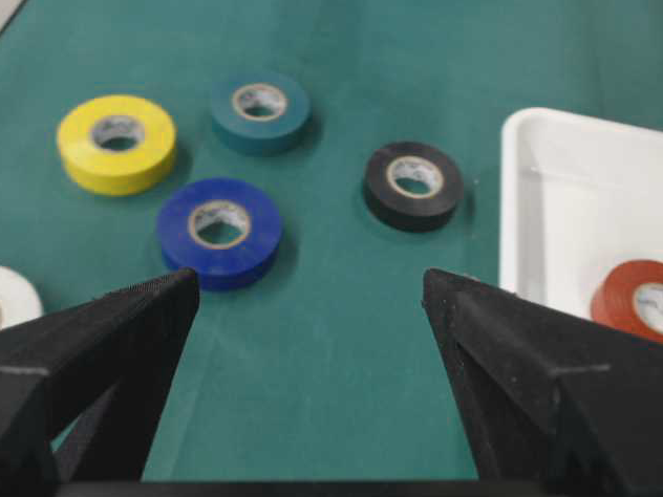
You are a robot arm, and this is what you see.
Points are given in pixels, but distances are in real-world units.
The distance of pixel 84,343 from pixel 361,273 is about 325 millimetres.
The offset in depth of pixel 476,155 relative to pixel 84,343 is 395 millimetres.
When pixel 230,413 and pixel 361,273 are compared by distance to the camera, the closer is pixel 230,413.
